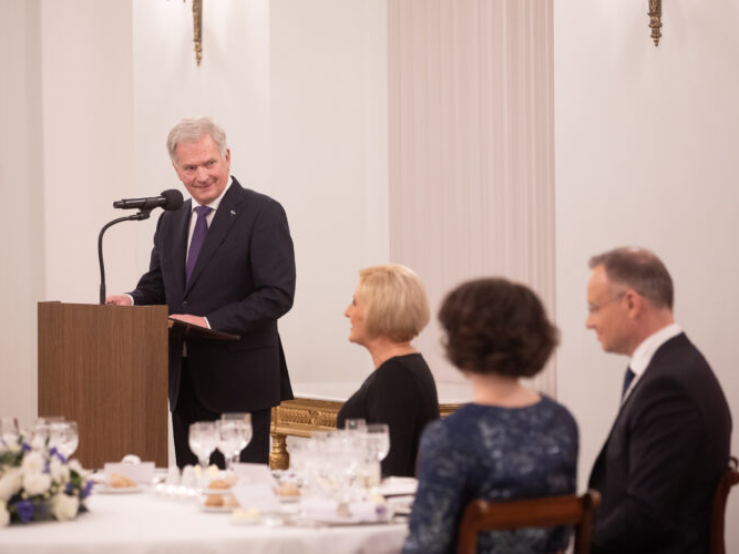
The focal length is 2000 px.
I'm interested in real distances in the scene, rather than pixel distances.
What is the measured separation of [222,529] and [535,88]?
22.2 feet

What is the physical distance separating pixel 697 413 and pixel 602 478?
0.49 m

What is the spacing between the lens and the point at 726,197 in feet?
25.9

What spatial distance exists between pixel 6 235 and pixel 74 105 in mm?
986

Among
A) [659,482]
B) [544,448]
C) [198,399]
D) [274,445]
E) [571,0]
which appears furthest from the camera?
[274,445]

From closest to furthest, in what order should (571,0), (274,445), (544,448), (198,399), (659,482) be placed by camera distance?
1. (544,448)
2. (659,482)
3. (198,399)
4. (571,0)
5. (274,445)

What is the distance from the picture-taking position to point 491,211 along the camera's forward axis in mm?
11646

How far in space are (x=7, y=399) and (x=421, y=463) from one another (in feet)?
31.9

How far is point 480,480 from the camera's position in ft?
13.1

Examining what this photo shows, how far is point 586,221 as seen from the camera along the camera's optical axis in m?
8.83

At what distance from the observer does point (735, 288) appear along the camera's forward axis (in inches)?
310

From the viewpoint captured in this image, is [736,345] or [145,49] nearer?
[736,345]

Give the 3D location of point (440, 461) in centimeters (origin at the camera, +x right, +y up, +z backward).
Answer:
(14, -36, -390)

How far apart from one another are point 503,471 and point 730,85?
13.7 ft

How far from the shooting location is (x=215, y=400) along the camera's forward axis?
7.35 meters

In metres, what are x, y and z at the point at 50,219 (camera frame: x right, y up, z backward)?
(-2.09, 0.37, -13.13)

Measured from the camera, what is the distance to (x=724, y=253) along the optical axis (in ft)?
26.0

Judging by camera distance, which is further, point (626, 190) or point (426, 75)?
point (426, 75)

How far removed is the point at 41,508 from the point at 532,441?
1259mm

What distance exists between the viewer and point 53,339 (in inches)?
272

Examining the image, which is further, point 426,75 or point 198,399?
point 426,75

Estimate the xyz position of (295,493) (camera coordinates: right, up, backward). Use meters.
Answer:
(-0.19, -0.55, -5.10)

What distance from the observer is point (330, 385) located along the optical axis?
1215 centimetres
